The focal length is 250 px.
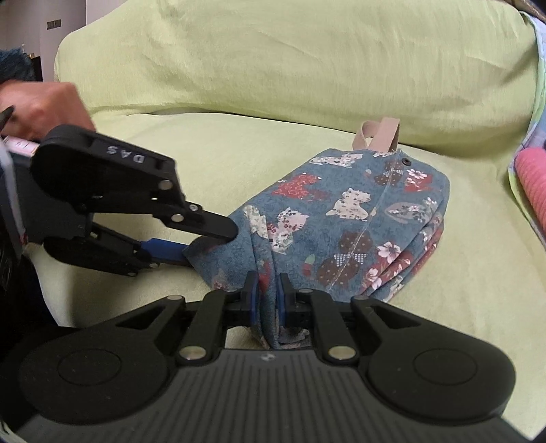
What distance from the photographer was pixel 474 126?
361 millimetres

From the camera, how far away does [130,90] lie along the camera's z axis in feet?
2.173

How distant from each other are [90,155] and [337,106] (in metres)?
0.494

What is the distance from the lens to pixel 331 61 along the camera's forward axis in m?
0.425

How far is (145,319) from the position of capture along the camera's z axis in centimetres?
7.5

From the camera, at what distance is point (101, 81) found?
0.669 meters

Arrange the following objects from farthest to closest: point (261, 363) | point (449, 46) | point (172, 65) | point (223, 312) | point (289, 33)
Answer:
1. point (172, 65)
2. point (289, 33)
3. point (449, 46)
4. point (223, 312)
5. point (261, 363)

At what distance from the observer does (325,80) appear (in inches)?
17.70

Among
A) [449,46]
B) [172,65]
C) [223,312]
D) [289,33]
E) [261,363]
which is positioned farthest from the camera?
[172,65]

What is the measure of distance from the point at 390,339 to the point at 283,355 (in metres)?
0.029

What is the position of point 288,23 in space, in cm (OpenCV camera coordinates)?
(3.4, -43.0, 41.8)

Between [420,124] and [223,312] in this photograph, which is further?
[420,124]

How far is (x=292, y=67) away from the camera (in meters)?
0.461

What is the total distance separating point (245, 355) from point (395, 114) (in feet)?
1.675

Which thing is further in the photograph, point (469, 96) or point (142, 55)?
point (142, 55)

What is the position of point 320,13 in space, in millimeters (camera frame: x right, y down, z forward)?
(99, -437, 382)

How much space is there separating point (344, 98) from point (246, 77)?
230 millimetres

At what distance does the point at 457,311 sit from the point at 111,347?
260 mm

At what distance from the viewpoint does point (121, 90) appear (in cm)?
67.0

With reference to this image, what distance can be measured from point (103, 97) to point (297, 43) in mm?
740

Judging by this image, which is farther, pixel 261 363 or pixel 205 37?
pixel 205 37

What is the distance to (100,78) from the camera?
664 millimetres

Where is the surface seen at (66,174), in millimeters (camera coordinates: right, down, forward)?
(-86, -21, 78)
